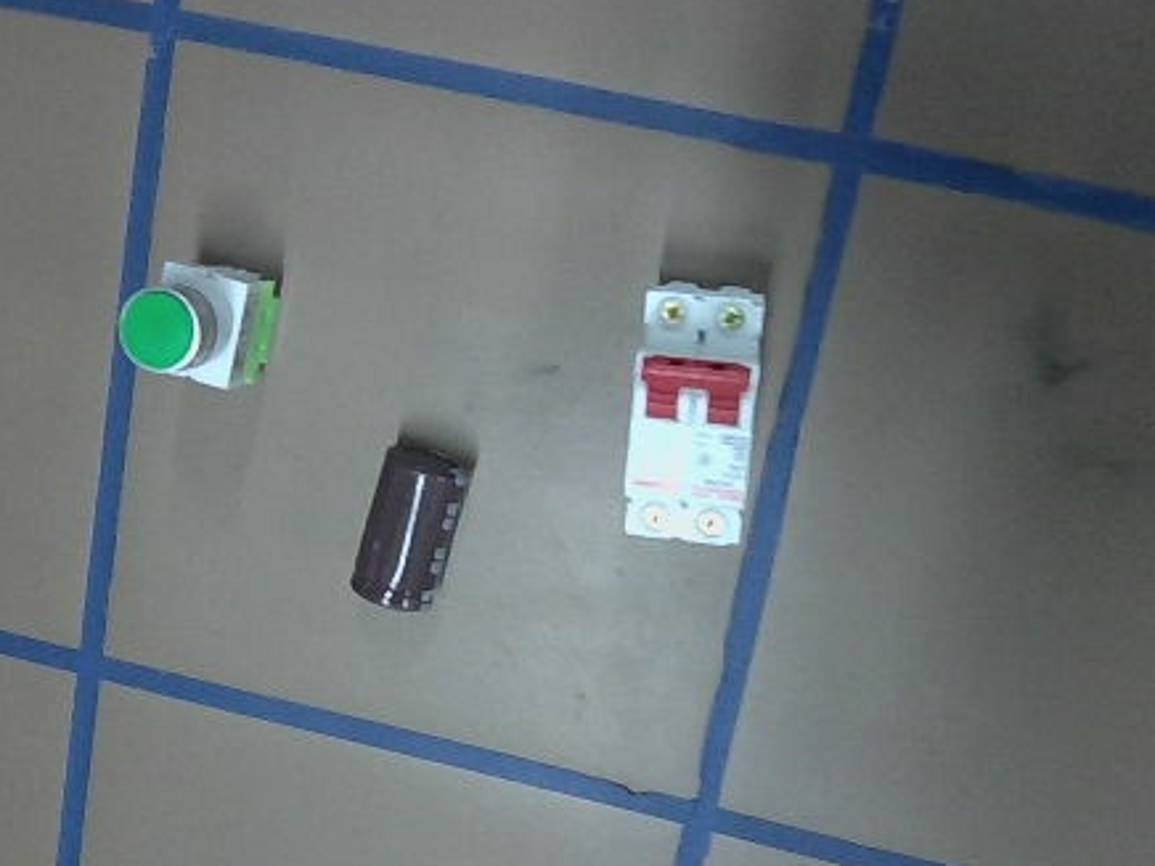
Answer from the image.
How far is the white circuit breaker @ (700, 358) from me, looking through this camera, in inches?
15.3in.

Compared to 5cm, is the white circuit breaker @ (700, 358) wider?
No.

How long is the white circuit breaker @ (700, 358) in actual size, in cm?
8.1cm.

